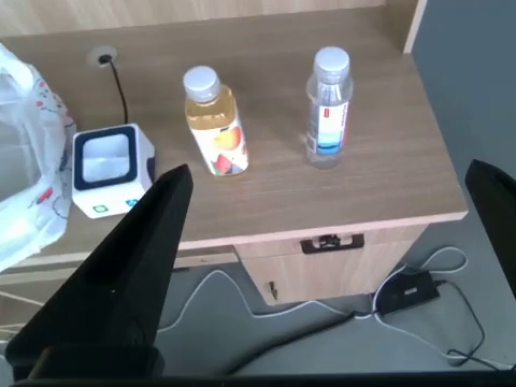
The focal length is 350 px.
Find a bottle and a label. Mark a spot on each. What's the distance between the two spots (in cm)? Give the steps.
Bottle: pixel (211, 102), depth ≈ 41.1 cm
Label: pixel (220, 141), depth ≈ 45.5 cm
Offset across the image ≈ 3.9 cm
Depth offset = 45.5 − 41.1 = 4.4 cm
Distance = √(offset across the image² + depth offset²) = √(3.9² + 4.4²) = 5.9 cm
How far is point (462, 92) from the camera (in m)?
1.641
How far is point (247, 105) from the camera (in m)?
0.604
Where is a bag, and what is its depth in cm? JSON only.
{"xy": [15, 124], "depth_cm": 58.6}
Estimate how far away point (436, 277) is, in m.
1.251
